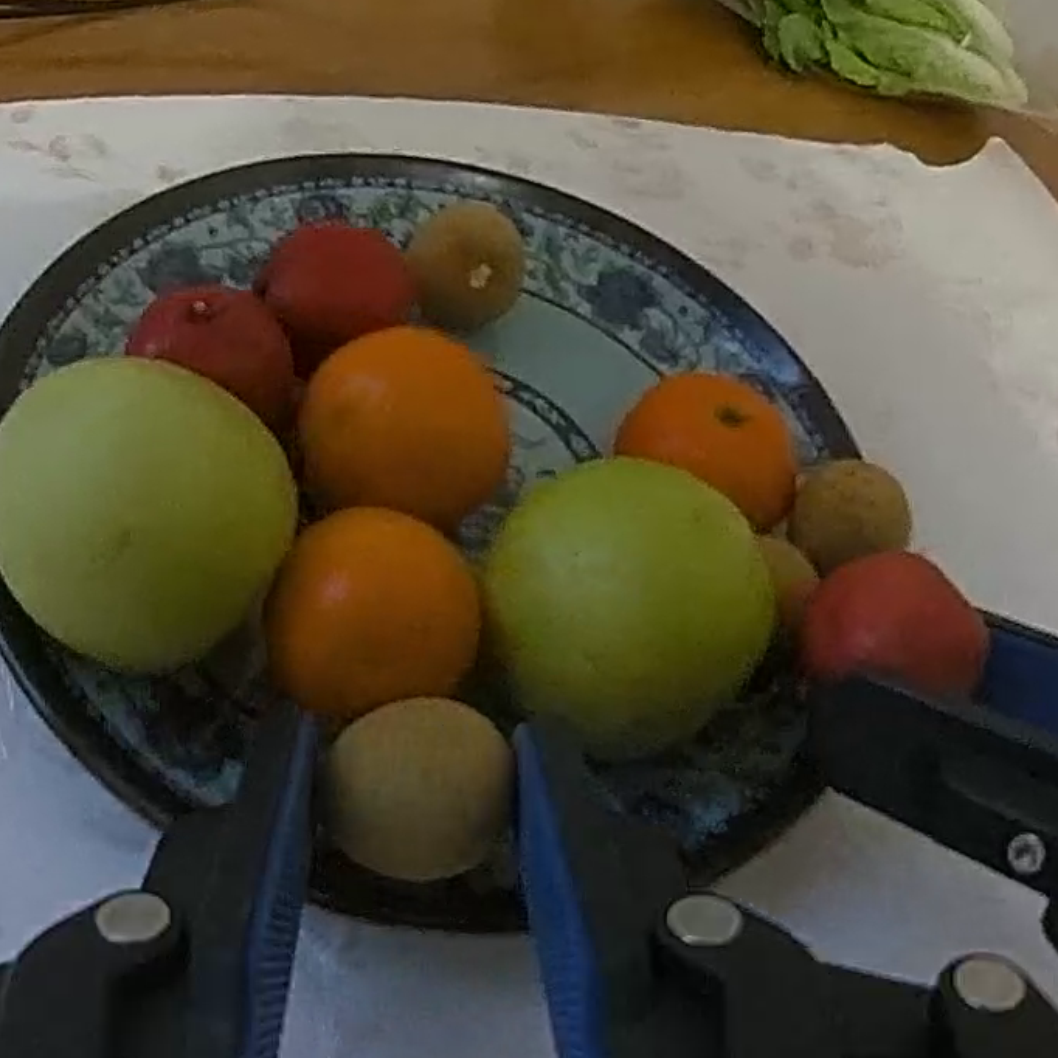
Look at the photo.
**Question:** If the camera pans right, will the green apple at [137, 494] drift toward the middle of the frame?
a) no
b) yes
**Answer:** a)

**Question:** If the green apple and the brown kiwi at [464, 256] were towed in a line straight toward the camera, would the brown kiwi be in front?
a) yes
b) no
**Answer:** b)

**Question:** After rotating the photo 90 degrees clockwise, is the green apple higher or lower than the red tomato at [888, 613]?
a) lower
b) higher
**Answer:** b)

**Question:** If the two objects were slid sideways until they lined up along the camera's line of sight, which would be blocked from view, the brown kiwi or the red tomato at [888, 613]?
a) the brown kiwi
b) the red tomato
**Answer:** a)

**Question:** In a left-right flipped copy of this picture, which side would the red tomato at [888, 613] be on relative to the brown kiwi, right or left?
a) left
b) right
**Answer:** a)

